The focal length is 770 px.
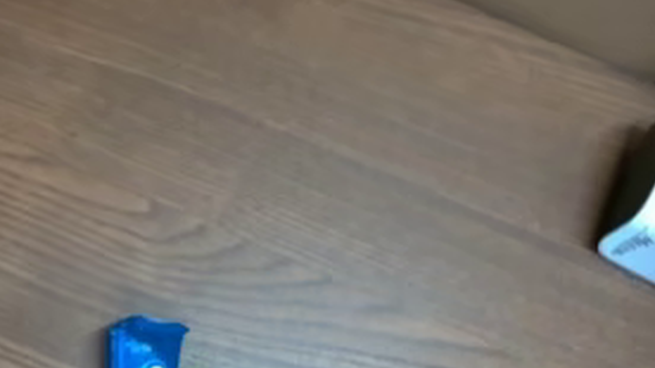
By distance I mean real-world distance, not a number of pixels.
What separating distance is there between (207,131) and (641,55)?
350 mm

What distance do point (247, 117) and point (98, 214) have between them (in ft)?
0.429

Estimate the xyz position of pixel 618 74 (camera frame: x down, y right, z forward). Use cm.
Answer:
(-8.4, 22.4, 67.0)

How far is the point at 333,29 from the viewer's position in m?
0.609

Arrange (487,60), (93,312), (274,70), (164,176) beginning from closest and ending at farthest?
(93,312) < (164,176) < (274,70) < (487,60)

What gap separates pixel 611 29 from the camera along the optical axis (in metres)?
0.645

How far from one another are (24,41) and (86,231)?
0.488 ft

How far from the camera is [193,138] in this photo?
0.544m

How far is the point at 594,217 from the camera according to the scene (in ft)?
2.024

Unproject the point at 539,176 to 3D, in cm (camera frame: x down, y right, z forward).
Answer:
(-0.4, 15.4, 61.6)

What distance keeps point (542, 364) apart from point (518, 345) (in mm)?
21

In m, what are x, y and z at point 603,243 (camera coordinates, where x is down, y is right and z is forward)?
(0.044, 0.194, 0.596)

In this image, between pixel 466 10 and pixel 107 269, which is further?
pixel 466 10

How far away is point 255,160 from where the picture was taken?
1.812ft

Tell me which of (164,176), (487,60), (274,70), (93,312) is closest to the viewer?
(93,312)

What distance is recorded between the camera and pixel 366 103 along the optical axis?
23.40 inches

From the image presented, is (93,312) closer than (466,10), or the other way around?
(93,312)

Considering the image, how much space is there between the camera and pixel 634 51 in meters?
0.658

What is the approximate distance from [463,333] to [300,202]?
14.5 centimetres

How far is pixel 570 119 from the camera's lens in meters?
0.642

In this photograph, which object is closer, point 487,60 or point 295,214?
point 295,214

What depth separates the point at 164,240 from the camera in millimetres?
512

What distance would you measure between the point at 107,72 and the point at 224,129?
0.093 metres
